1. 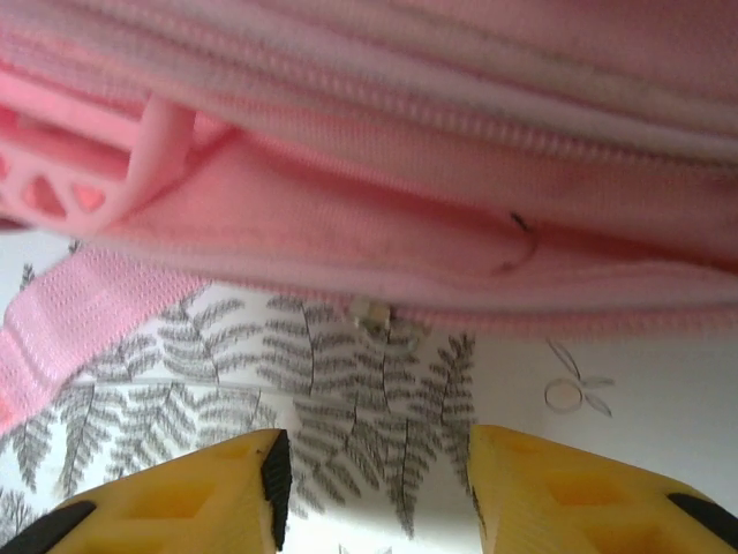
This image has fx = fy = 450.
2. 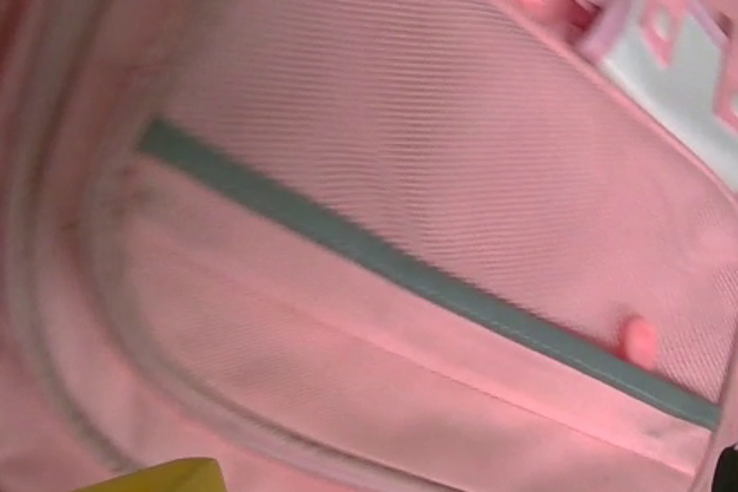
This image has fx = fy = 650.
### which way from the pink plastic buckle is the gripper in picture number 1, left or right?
Right.

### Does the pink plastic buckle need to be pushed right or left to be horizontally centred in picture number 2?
Left.

